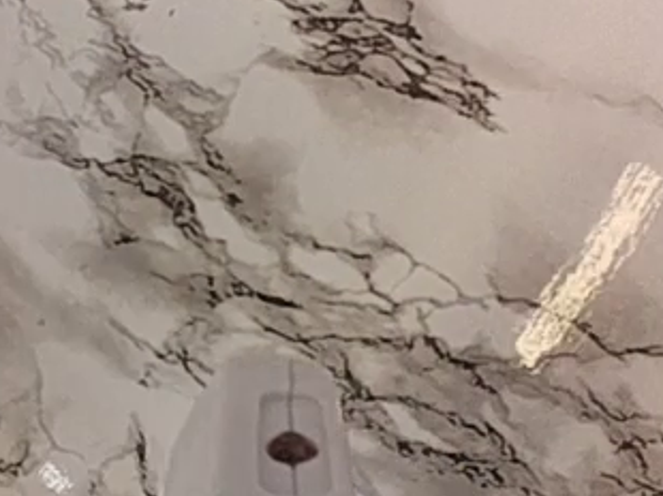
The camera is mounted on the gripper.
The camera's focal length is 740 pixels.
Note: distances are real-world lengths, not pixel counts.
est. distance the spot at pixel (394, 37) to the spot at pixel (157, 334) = 4.4 in
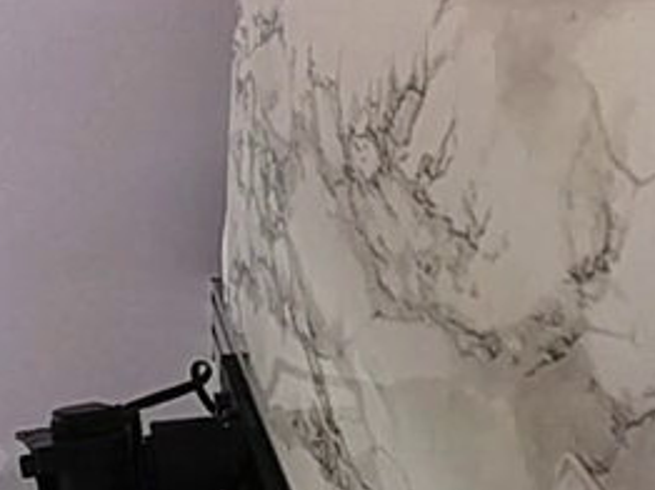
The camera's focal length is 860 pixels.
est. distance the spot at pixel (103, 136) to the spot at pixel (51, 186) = 2.3 in
